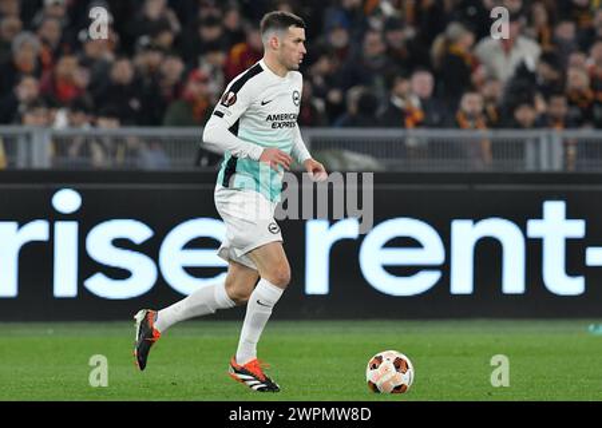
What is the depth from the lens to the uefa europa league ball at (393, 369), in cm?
1084.4
